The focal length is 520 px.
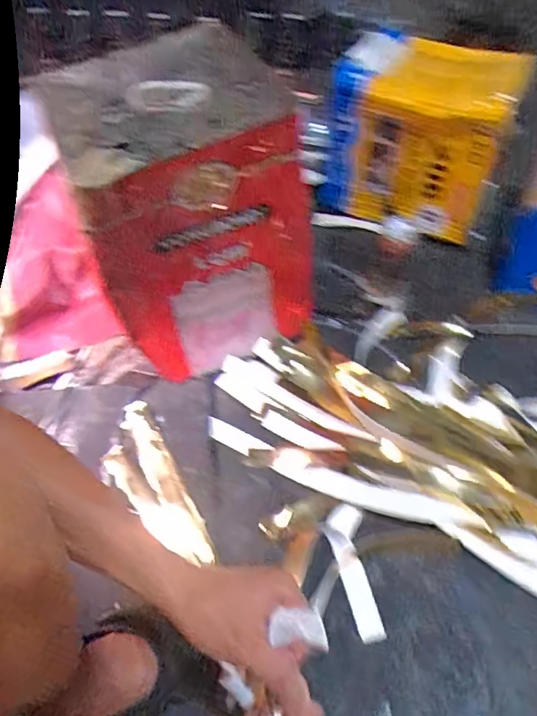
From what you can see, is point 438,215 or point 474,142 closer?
point 474,142

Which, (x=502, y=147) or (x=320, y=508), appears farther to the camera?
(x=502, y=147)

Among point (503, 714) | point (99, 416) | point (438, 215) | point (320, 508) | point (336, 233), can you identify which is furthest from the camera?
point (336, 233)

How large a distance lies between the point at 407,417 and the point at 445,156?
41.3cm

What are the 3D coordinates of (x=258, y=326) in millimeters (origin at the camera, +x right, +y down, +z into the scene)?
(-15, -44, 733)

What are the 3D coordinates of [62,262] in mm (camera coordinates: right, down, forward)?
(-322, -149, 815)

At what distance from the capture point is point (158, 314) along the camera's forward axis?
66.2cm

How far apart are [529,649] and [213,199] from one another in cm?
57.4

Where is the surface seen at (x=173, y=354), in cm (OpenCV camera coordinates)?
(-13.1, -0.4, 71.7)

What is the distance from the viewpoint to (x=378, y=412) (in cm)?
66.9

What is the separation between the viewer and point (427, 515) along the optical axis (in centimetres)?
60.6

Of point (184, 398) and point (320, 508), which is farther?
point (184, 398)

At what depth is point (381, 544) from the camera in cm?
60.3

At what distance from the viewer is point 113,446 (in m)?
0.694

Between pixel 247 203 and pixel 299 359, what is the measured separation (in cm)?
24.6

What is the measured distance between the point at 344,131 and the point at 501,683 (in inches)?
30.10

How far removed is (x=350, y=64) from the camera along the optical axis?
77.3cm

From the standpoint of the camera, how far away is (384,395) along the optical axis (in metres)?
0.674

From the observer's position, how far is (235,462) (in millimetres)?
692

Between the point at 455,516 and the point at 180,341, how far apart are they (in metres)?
0.409

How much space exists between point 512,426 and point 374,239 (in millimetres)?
412

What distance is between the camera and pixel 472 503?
0.606 meters

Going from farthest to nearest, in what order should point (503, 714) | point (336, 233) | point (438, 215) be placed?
point (336, 233)
point (438, 215)
point (503, 714)
